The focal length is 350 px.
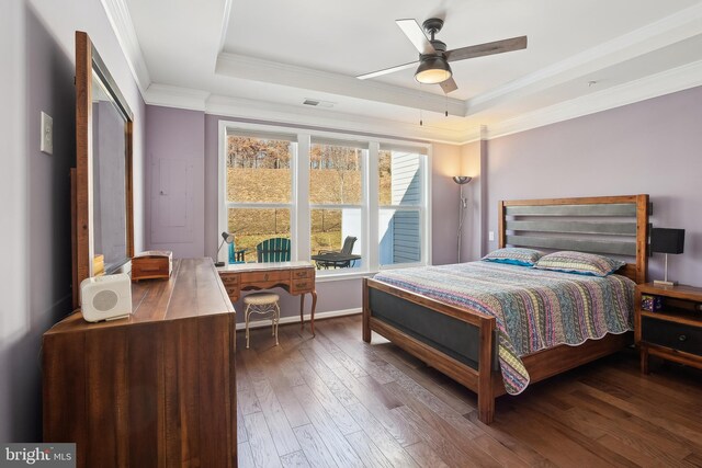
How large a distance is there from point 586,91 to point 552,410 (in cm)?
315

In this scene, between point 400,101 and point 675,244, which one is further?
point 400,101

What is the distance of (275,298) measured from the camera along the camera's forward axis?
3.51 m

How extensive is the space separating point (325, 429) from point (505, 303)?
4.72 ft

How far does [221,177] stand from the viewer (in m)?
3.86

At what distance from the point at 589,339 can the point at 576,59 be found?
251cm

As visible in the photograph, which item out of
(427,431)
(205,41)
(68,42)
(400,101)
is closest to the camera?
(68,42)

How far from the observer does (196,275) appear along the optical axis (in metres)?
2.05

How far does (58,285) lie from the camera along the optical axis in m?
1.32

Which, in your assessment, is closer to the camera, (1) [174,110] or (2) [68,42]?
(2) [68,42]

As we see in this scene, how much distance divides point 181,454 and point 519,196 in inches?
180

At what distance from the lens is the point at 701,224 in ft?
9.78

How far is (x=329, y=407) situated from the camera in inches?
93.3

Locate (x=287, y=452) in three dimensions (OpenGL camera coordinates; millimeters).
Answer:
(-349, -1208, -1930)

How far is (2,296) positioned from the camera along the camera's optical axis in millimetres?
947

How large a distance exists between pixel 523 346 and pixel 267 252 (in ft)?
9.35

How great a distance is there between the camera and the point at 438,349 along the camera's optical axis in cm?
271

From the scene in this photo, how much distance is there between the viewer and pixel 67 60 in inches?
55.7

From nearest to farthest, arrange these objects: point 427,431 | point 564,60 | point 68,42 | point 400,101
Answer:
point 68,42 < point 427,431 < point 564,60 < point 400,101

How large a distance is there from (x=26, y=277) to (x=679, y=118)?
4585mm

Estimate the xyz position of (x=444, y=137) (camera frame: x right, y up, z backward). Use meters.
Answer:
(1.40, 1.44, -5.19)

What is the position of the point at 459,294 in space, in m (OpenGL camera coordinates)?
(0.80, -0.45, -2.58)

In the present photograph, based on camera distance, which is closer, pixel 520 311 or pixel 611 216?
pixel 520 311
